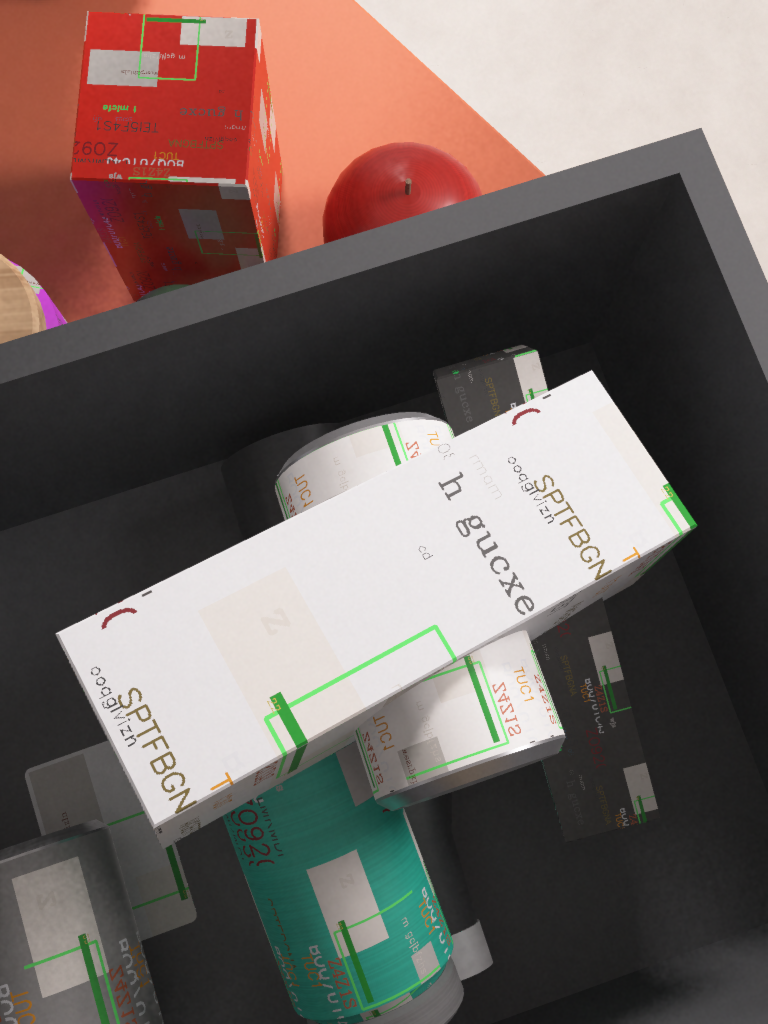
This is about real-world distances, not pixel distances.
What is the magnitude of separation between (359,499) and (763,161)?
3.400 ft

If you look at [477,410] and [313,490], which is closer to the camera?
[313,490]

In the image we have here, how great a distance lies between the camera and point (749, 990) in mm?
423

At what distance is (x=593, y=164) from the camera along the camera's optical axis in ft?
1.310

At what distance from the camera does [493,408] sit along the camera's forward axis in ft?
1.366

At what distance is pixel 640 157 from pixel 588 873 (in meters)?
0.301

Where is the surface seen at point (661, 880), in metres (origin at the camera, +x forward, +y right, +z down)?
(0.512, 0.121, 0.161)

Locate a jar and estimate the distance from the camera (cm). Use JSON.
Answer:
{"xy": [346, 899], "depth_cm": 40.8}

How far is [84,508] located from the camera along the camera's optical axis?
0.544 meters

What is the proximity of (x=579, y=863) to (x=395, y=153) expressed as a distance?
12.66 inches

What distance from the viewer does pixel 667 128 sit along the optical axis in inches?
49.47

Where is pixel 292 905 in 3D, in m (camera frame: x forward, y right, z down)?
(0.411, -0.032, 0.138)

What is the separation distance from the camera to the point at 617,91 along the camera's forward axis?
1.265m

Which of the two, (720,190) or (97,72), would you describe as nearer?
(720,190)

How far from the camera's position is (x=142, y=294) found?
559 mm

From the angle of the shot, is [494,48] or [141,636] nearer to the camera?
[141,636]

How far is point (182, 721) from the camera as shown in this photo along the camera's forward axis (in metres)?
0.341

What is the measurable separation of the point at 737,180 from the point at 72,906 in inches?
41.88
